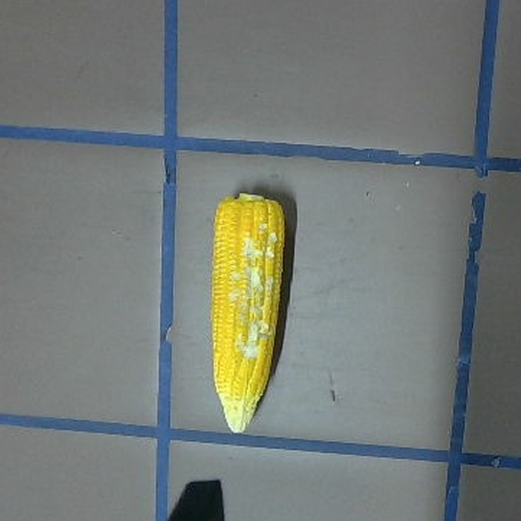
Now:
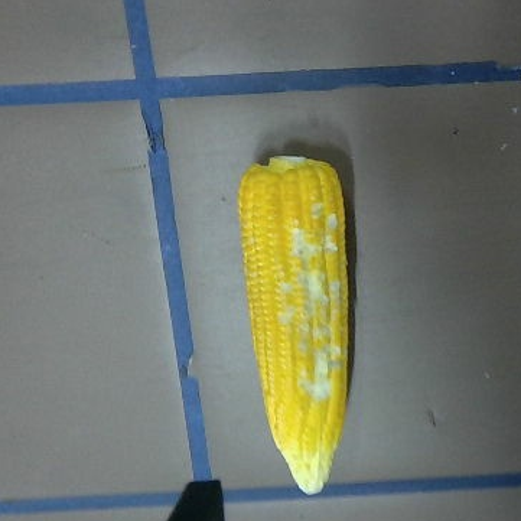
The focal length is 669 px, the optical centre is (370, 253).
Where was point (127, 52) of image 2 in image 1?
[161, 118]
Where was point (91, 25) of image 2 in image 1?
[138, 98]
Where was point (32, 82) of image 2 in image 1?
[101, 125]
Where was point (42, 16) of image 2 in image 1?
[113, 90]
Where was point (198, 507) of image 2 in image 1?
on the gripper
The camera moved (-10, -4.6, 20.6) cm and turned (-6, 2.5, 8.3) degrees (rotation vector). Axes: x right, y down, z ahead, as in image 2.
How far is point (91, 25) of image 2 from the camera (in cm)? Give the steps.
Match in image 1: (138, 98)
Lens distortion: small
Without the rotation = (138, 98) rotated by (6, -2.5, -8.3) degrees = (72, 58)
Parallax in y = 58 - 25 = 33 px
Pixels from centre = 58 - 253 = -195 px
Depth = (focal length * move down - pixels from centre * move ahead) / parallax = (669 * (-4.6) - (-195) * 20.6) / 33 = (-3077.4 - (-4017)) / 33 = 939.6 / 33 = 28.5 cm
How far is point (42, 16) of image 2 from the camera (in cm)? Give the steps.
Match in image 1: (113, 90)
Lens distortion: small
Without the rotation = (113, 90) rotated by (6, -2.5, -8.3) degrees = (44, 53)
Parallax in y = 53 - 16 = 37 px
Pixels from centre = 53 - 253 = -200 px
Depth = (focal length * move down - pixels from centre * move ahead) / parallax = (669 * (-4.6) - (-200) * 20.6) / 37 = (-3077.4 - (-4120)) / 37 = 1042.6 / 37 = 28.2 cm
